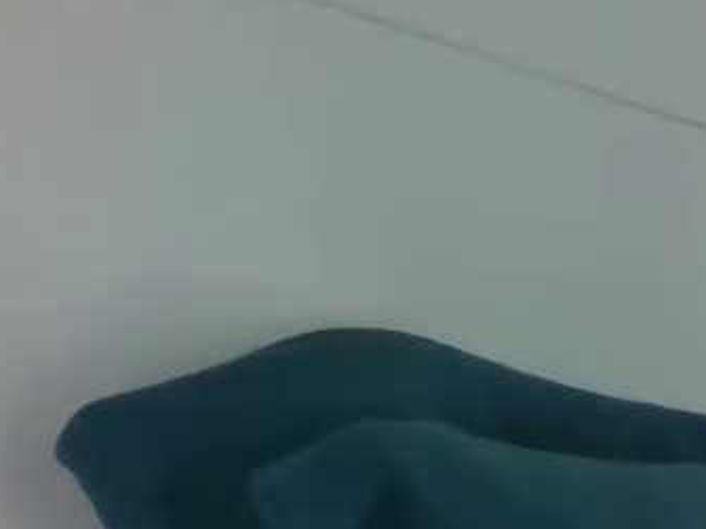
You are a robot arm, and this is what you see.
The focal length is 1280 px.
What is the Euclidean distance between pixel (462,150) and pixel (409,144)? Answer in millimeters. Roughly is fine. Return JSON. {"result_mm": 16}
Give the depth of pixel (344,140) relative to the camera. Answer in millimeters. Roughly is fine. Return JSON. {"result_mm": 331}
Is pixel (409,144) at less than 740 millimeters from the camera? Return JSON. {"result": true}
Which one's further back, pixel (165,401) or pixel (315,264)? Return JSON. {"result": "pixel (315,264)"}
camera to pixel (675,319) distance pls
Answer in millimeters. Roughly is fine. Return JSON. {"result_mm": 345}
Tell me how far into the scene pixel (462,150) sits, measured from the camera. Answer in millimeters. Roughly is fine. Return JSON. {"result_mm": 347}
